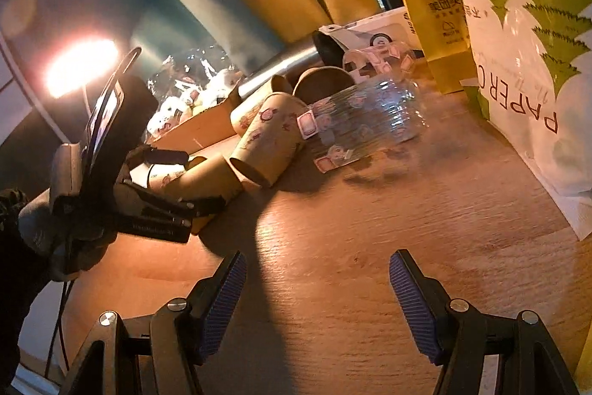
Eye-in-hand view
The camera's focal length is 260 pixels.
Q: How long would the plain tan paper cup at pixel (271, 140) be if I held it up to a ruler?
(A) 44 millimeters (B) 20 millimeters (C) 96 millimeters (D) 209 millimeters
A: C
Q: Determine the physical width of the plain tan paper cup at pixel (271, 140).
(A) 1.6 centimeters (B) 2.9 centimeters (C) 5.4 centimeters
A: C
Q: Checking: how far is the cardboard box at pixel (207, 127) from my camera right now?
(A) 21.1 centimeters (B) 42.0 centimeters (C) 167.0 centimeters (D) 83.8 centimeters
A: B
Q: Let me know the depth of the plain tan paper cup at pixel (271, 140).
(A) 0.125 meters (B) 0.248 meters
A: B
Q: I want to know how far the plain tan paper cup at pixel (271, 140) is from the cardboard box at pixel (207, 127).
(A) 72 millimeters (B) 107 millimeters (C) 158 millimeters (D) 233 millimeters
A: D
